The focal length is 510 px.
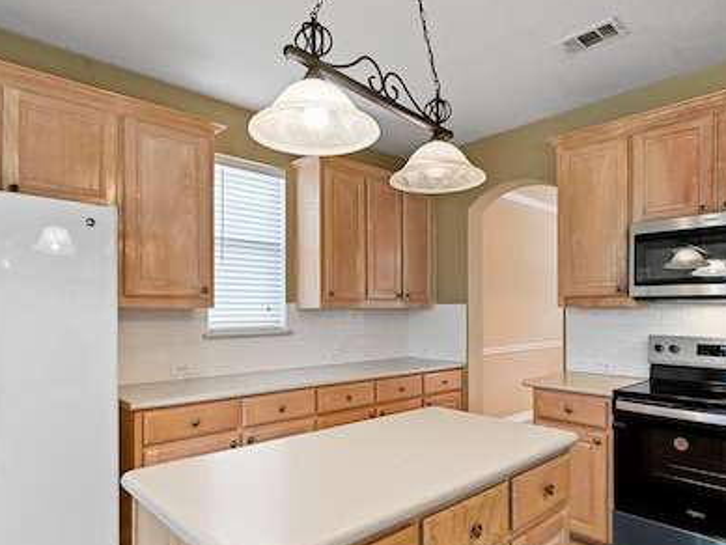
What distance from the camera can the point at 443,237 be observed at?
4.46 metres

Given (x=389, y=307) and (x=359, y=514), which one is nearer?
(x=359, y=514)

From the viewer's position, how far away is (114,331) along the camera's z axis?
2227mm

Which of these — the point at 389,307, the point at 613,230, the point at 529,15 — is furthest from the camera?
the point at 389,307

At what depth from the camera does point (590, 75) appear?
3.07 metres

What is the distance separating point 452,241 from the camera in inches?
172

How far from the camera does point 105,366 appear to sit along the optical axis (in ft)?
7.13

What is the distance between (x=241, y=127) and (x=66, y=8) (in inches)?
49.0

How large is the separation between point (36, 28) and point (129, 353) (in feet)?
5.60

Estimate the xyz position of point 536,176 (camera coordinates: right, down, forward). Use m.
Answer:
(1.29, -0.70, 3.79)

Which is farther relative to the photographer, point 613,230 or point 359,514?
point 613,230

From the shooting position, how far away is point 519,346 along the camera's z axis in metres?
5.54

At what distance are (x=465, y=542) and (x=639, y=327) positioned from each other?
2397mm

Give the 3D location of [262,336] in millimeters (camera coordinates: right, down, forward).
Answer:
(-707, 466, 3592)

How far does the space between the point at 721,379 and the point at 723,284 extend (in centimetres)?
60

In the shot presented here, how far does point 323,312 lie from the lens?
157 inches

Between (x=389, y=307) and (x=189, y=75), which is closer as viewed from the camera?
(x=189, y=75)

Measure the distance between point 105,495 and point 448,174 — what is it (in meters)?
1.95

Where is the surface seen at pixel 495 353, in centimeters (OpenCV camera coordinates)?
(136, 84, 510)

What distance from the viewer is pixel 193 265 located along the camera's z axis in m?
2.94

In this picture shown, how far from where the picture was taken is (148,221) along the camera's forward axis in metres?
2.80

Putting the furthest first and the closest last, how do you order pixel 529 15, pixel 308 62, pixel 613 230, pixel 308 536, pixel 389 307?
pixel 389 307 > pixel 613 230 > pixel 529 15 > pixel 308 62 > pixel 308 536

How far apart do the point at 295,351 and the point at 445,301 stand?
1.39 metres
